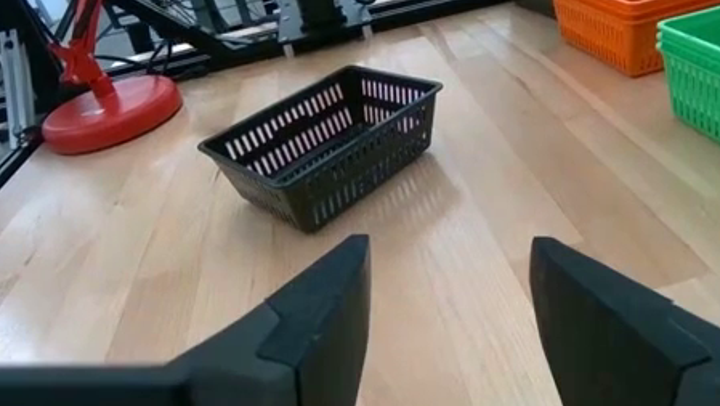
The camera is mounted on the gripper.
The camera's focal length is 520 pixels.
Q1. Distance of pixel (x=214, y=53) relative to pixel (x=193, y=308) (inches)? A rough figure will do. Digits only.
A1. 19

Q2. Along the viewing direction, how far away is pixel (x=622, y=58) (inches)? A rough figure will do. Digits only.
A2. 17

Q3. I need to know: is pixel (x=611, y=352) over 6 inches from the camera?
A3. no

